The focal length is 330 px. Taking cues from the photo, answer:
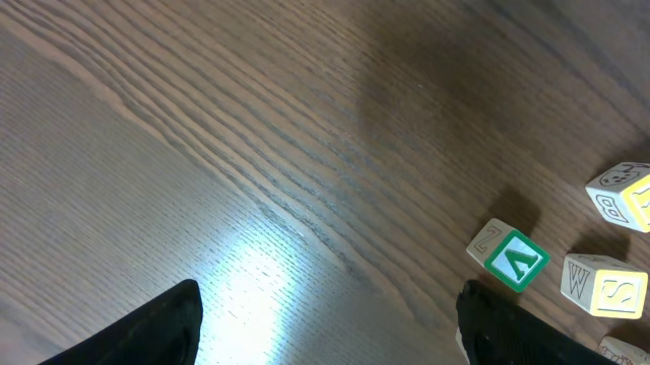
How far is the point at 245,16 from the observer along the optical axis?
223mm

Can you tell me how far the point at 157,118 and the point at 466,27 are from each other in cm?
22.0

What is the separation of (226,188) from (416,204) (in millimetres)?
135

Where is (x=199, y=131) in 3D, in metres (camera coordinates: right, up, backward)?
(-0.091, 0.037, -0.234)

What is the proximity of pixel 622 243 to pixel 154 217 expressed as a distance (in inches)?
13.05

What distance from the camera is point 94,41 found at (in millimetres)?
231

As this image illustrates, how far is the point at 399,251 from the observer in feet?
0.771

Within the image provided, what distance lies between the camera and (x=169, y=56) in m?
0.229

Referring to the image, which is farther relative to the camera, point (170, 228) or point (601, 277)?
point (170, 228)

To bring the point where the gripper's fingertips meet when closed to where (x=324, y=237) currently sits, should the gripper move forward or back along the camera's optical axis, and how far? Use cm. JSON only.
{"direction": "forward", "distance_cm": 14.2}

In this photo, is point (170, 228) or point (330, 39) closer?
point (330, 39)

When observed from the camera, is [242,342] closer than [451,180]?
No

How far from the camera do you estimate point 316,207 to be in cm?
23.5

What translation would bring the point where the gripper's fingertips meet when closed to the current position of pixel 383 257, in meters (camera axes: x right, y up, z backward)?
(0.041, -0.019, -0.141)

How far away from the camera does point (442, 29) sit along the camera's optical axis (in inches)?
8.47

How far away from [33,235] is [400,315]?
11.33 inches

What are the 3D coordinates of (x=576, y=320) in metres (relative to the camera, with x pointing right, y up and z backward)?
(0.177, -0.098, -0.233)

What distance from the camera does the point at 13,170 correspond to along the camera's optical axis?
24.7 cm

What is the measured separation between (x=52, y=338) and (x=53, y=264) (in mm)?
63

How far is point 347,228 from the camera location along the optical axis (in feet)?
0.773

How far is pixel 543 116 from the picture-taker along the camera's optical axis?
0.217 meters

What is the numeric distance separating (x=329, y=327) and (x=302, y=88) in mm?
175

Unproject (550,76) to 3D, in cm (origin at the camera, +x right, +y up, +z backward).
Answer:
(14.6, 7.0, -21.4)

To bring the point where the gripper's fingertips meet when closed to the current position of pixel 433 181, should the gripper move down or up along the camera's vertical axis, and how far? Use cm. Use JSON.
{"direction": "up", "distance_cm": 3.4}

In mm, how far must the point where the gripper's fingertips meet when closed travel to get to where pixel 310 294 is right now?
157
